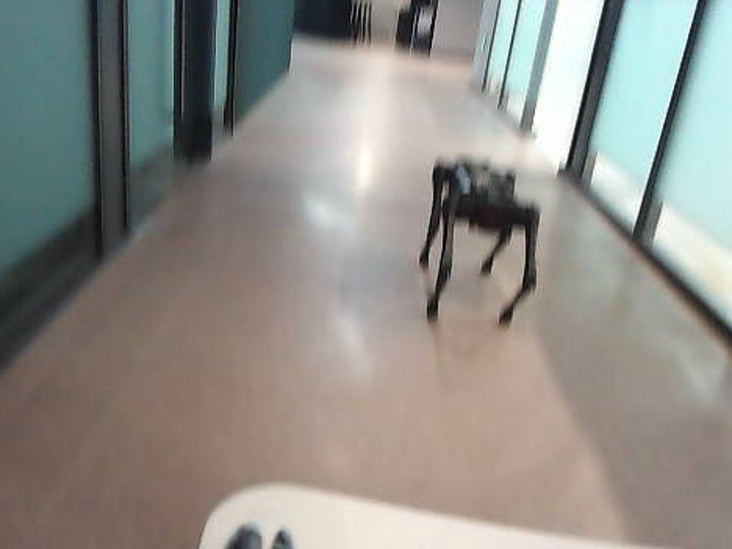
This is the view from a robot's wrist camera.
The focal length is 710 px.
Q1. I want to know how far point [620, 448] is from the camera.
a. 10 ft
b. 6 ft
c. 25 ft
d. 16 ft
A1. b

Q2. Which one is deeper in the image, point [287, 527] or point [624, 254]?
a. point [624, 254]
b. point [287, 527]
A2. a

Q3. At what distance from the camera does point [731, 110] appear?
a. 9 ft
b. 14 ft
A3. a

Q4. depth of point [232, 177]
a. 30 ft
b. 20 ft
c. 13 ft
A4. c

